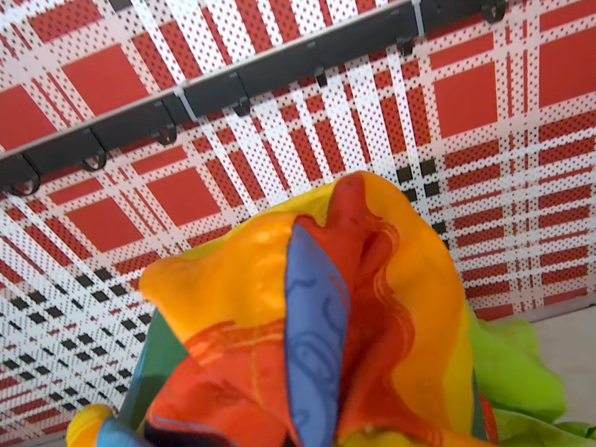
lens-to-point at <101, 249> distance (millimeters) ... 544
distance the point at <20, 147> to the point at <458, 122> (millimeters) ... 502
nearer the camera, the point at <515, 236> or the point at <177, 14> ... point at <177, 14>
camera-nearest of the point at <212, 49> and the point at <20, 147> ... point at <212, 49>
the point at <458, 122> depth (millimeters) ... 420
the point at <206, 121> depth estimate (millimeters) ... 430
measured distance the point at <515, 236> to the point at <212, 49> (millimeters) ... 461
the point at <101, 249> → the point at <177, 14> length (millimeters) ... 324
